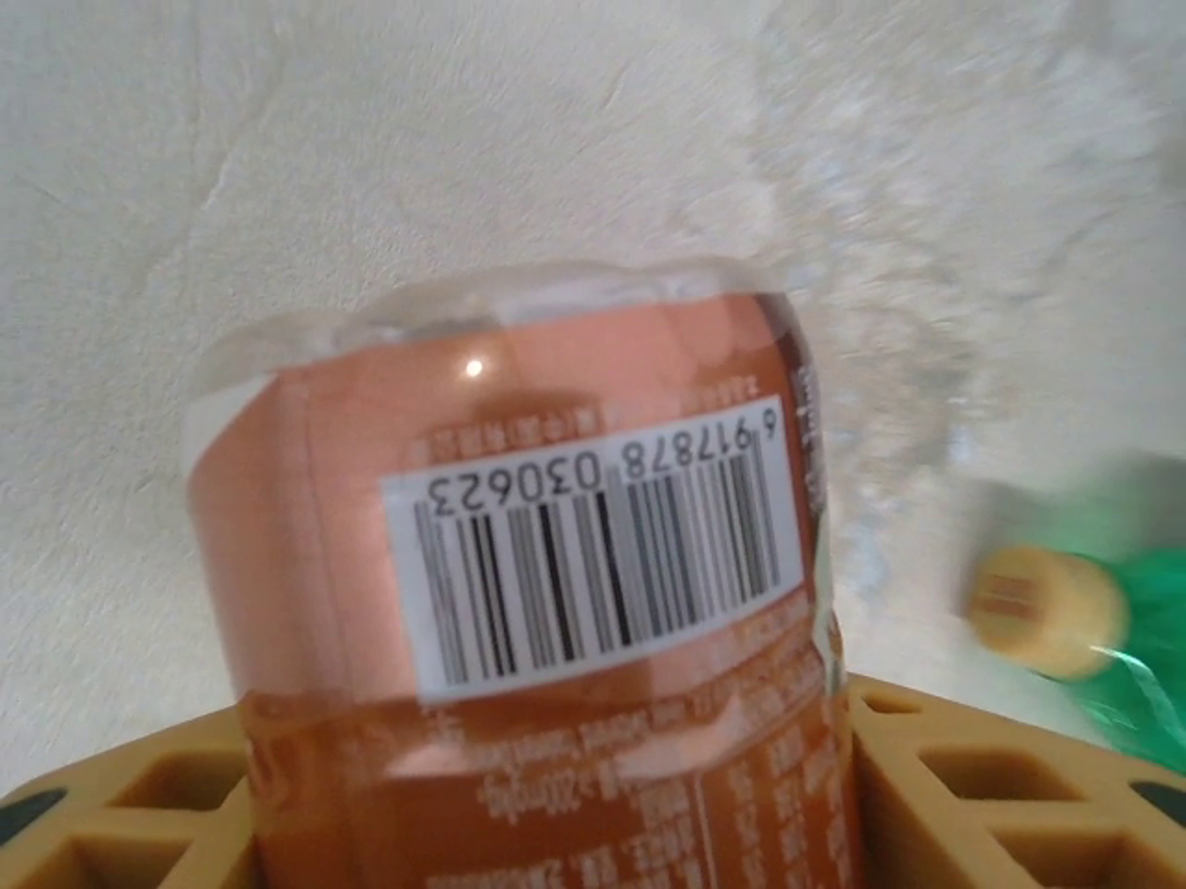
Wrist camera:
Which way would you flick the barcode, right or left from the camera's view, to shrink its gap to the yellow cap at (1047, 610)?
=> Right.
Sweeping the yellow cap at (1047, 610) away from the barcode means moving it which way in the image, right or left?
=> Right.
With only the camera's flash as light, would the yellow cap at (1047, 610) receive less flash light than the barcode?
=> Yes.
